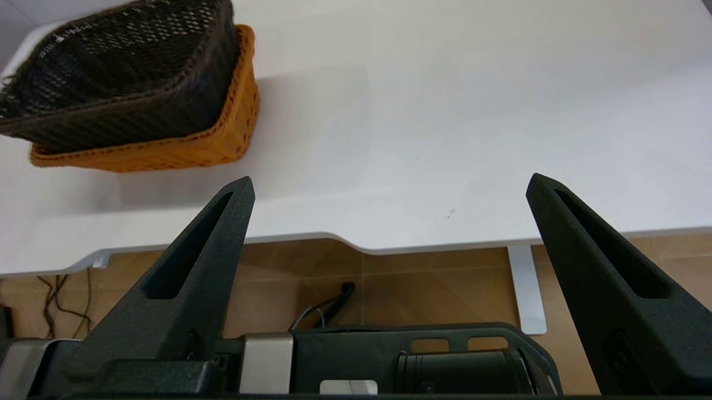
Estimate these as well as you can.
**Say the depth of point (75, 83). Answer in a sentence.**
The camera sees point (75, 83) at a depth of 51.5cm.

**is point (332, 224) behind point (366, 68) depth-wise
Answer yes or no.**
no

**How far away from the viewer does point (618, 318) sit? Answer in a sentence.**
Point (618, 318) appears at a camera distance of 8.0cm.

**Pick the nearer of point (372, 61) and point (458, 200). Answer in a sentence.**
Comparing point (372, 61) and point (458, 200), the smaller distance from the camera belongs to point (458, 200).

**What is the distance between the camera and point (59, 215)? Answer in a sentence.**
The photo places point (59, 215) at a depth of 52.1cm.

